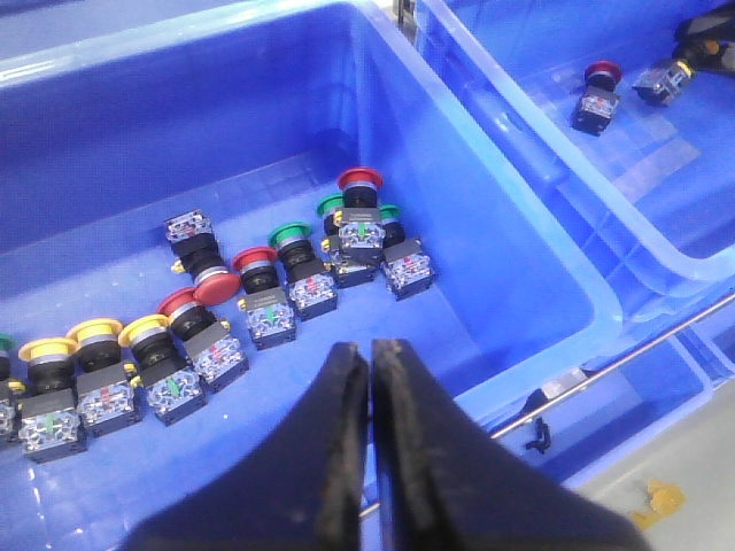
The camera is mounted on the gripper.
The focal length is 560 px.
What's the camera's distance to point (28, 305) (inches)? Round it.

18 inches.

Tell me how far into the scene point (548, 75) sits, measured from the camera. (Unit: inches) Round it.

25 inches.

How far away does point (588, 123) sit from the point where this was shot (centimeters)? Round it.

60 centimeters.

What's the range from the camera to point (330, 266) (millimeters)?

473 millimeters.

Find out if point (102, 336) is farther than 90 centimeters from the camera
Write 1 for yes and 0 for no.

0

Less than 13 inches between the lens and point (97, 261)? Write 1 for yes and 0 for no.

0

